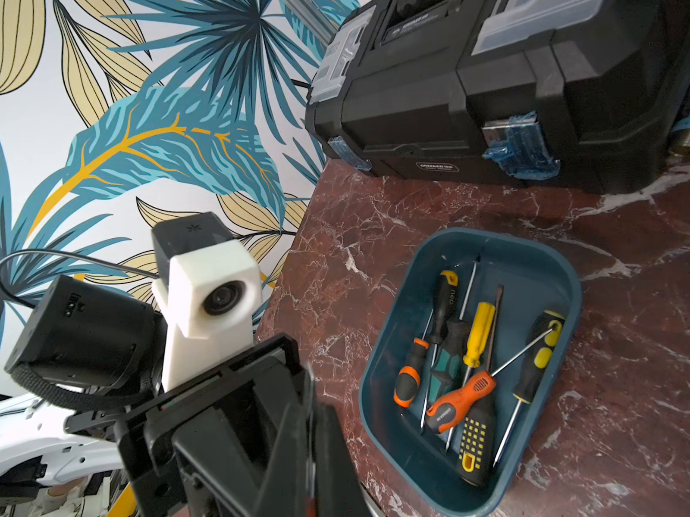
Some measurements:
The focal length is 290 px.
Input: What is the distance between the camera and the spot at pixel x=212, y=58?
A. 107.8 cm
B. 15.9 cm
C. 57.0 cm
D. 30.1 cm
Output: C.
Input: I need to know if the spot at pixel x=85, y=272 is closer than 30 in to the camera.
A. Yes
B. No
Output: A.
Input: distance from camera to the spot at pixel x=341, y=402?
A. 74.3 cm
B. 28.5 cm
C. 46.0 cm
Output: C.
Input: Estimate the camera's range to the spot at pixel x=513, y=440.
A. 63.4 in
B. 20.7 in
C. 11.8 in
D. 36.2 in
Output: C.
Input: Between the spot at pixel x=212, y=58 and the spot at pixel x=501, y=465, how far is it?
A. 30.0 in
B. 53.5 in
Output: A.
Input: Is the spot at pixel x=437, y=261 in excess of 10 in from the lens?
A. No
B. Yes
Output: B.
